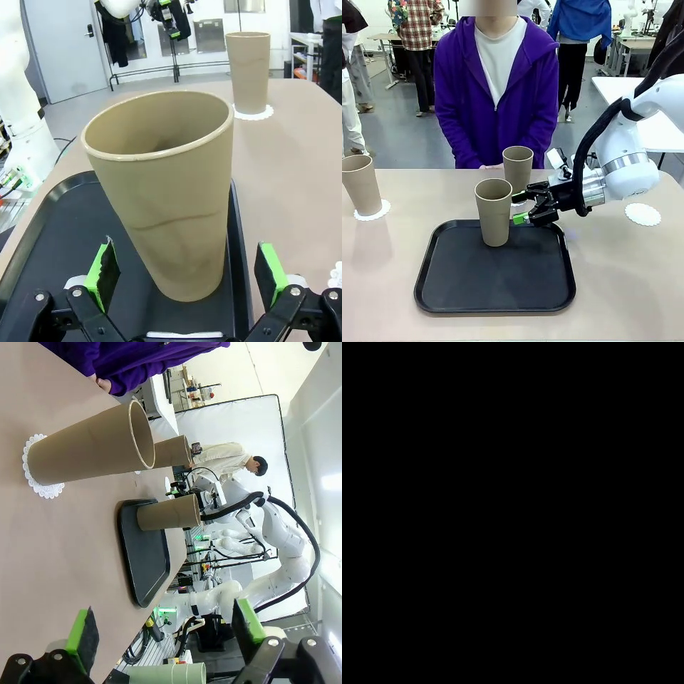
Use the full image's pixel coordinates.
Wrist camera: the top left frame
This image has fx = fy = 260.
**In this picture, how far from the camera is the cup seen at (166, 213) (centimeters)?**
Around 12.7cm.

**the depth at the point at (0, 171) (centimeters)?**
About 77.7cm from the camera.

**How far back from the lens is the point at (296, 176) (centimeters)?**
Maybe 32.0cm.

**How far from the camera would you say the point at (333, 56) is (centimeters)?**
Looks like 154.8cm.

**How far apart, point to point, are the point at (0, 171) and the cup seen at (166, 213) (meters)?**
About 0.887m, straight-line.

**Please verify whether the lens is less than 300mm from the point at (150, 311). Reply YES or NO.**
YES

